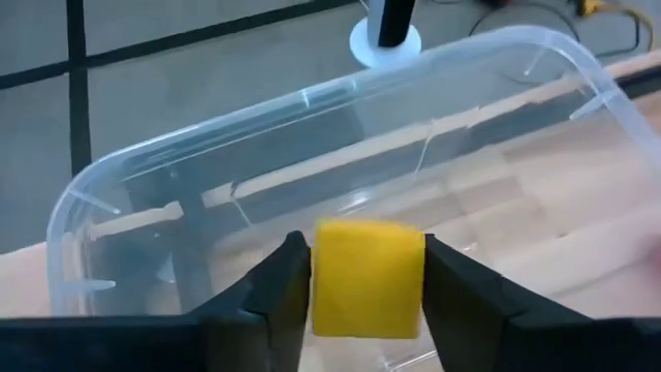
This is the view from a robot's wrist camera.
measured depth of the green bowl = No green bowl in view.
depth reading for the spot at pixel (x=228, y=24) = 144.3 cm.
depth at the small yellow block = 8.8 cm.
